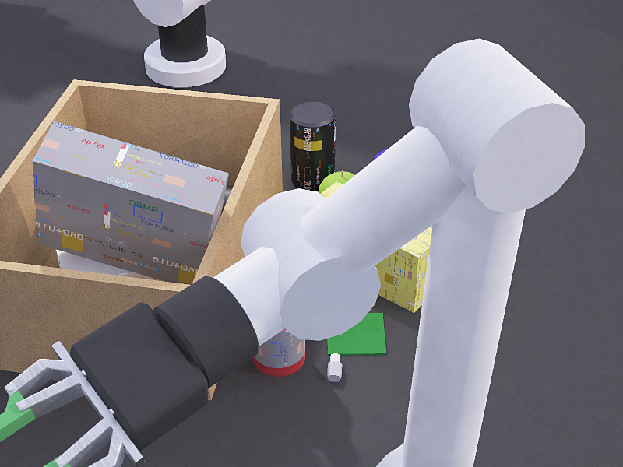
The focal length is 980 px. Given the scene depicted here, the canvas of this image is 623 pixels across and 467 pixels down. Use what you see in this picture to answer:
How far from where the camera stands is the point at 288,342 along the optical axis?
114.9cm

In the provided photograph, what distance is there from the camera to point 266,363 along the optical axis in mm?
1171

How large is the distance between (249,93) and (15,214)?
0.568m

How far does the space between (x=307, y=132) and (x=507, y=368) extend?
44.2 centimetres

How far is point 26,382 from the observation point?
65.5cm

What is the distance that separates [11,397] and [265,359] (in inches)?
21.26

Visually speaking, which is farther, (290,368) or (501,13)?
(501,13)

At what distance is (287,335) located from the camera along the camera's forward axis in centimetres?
114.2

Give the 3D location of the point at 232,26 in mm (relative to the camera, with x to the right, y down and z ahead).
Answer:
(-151, -395, 1877)

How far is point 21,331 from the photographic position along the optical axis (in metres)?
1.141

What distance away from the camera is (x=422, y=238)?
4.038 feet

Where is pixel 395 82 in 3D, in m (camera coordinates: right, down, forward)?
(0.147, -0.264, 1.714)

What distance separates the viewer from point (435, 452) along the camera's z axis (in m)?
0.776

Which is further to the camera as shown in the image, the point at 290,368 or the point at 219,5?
the point at 219,5

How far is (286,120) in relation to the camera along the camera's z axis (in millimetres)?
1621

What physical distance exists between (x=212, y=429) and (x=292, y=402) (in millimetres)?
99

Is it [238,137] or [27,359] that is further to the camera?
[238,137]

